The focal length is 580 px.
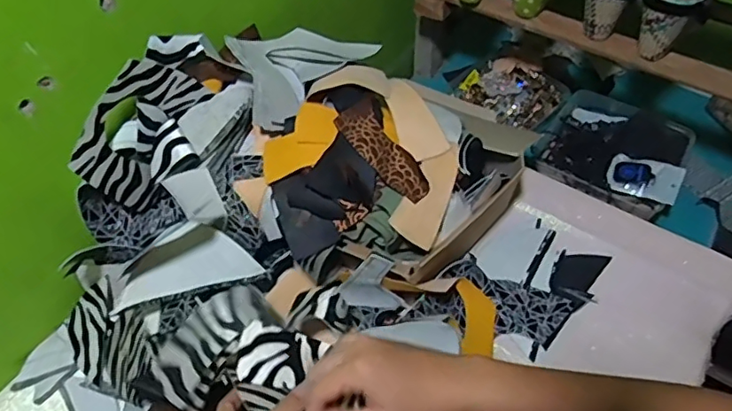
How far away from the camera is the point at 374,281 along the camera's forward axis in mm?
596

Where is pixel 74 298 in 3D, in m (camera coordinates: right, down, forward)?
(-0.315, 0.099, 0.642)

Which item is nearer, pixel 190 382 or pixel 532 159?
pixel 190 382

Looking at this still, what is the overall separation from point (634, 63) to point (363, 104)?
389 mm

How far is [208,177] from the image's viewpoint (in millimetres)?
605

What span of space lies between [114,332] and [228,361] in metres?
0.191

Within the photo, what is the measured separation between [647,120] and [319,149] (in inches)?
23.02

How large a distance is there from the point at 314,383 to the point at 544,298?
31.7 centimetres

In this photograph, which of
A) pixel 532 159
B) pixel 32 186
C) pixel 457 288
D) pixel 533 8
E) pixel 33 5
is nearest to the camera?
pixel 33 5

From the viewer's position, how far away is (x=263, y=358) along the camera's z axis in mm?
491

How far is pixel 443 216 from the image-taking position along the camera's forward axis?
0.584m

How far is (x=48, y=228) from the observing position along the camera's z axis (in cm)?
58.1

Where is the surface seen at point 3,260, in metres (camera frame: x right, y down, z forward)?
(-0.342, 0.051, 0.558)

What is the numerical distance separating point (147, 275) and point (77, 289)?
13.7 cm

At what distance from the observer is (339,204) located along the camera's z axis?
0.581 meters

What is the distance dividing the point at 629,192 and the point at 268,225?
20.90 inches

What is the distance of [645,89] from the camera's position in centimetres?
103.8

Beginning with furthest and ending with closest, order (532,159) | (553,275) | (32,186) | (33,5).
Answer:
(532,159) > (553,275) > (32,186) > (33,5)

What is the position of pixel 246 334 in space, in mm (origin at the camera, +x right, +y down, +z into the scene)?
(-97, 105, 484)

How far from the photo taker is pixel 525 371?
17.00 inches

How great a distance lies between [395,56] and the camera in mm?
1041

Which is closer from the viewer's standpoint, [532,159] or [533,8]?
[533,8]

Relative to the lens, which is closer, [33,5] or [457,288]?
[33,5]
